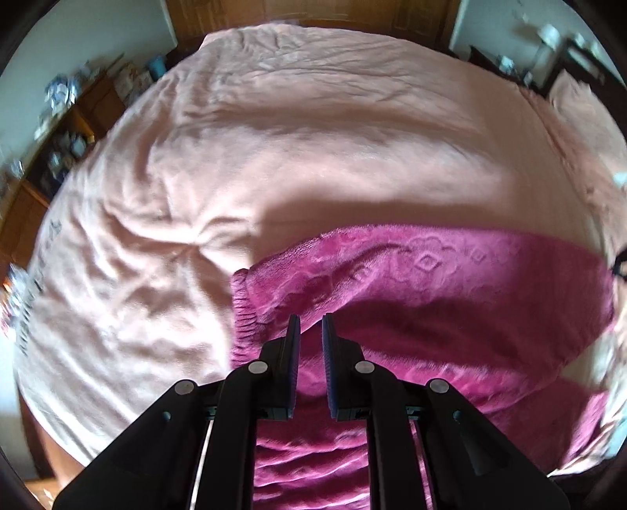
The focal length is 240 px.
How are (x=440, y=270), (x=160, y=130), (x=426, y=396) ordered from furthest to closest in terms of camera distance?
(x=160, y=130) > (x=440, y=270) > (x=426, y=396)

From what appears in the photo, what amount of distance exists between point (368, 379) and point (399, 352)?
0.494 feet

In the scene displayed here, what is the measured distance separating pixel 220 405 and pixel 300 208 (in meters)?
0.257

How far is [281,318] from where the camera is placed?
9.08 inches

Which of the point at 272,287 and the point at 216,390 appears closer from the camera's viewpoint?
the point at 216,390

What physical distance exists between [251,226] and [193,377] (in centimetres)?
20.7

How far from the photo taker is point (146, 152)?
0.339 meters

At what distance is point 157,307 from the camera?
277 mm

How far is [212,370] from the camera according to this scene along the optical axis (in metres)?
0.256

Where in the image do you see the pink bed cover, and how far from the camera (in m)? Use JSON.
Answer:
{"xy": [314, 136], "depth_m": 0.314}

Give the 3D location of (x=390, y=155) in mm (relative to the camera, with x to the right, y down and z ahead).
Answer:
(114, -149, 310)

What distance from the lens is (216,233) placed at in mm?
295

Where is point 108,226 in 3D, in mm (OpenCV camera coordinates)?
(-329, -54, 291)

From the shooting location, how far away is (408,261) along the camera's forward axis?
25.3 centimetres

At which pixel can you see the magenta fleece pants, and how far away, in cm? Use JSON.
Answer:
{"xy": [410, 281], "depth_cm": 24.8}

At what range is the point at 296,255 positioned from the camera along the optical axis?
0.779 feet

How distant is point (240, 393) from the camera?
2.72 inches

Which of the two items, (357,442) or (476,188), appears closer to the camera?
(357,442)

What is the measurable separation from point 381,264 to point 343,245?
0.146 feet

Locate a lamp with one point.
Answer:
[549,43]
